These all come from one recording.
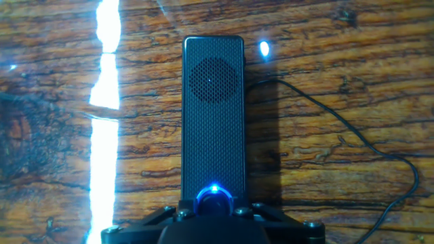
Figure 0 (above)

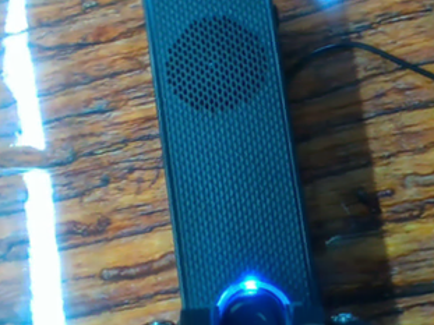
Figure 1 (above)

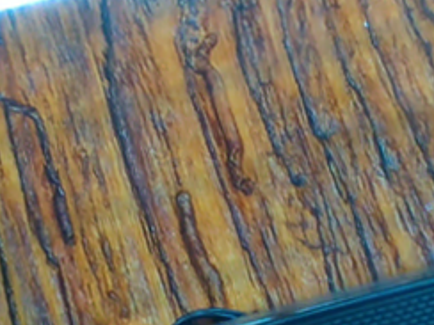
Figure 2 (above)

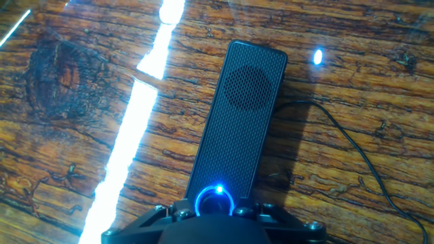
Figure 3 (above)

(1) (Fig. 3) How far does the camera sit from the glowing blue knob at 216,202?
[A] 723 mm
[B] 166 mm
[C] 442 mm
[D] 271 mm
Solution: D
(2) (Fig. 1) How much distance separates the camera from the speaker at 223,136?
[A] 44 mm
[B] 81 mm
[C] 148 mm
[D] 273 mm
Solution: D
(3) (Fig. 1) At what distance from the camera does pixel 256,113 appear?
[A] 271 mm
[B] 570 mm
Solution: A
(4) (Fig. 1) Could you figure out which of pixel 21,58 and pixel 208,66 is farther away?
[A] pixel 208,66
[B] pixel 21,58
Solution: B
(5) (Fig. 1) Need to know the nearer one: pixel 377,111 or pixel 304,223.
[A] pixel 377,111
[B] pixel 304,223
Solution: B
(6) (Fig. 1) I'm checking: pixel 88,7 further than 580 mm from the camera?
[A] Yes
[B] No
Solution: B
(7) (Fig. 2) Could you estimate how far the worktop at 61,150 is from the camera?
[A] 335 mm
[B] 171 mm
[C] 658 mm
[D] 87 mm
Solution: A
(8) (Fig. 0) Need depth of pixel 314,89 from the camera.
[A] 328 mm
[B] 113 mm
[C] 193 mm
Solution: A
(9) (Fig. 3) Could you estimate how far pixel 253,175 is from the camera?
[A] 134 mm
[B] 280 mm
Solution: B
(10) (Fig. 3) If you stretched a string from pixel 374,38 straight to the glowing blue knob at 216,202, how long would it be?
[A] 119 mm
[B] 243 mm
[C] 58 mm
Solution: B
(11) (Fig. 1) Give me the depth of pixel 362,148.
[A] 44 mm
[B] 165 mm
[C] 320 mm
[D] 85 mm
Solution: C
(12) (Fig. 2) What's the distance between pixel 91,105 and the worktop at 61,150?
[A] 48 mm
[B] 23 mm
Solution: B
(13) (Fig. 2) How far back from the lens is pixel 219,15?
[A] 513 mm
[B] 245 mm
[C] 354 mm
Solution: C
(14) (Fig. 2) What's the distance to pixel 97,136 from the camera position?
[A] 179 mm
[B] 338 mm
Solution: B
